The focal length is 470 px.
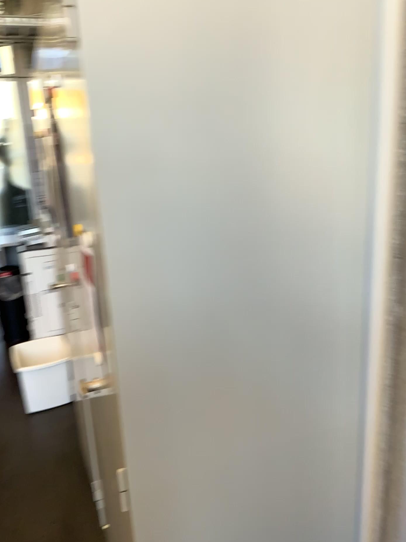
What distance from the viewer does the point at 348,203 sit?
0.87 metres

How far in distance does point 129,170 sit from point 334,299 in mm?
472

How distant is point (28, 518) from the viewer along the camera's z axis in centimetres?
206

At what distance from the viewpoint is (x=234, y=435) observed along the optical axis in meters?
0.89

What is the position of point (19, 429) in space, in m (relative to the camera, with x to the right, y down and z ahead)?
(-1.05, 0.91, 2.71)

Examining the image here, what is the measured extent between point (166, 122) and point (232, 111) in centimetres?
11

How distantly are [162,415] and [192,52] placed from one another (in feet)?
1.97

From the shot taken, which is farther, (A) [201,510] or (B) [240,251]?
(A) [201,510]

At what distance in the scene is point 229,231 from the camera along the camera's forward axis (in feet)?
2.57

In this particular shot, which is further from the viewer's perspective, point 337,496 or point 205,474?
point 337,496

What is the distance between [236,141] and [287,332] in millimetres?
362

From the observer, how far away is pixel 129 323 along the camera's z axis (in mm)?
763

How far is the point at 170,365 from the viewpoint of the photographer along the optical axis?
2.66ft

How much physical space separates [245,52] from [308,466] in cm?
81

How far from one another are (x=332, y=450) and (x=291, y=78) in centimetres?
75

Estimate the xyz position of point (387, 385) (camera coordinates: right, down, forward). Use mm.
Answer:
(357, 220, 904)

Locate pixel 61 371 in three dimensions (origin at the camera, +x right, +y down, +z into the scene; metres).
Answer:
(-0.88, 0.63, 2.92)

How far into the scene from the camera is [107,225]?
71 cm

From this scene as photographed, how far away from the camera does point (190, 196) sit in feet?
2.45

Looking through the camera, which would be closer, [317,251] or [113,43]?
[113,43]

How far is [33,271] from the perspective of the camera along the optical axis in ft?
10.1

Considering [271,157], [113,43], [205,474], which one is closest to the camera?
[113,43]

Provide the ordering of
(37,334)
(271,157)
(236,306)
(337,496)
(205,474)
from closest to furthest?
(271,157) < (236,306) < (205,474) < (337,496) < (37,334)
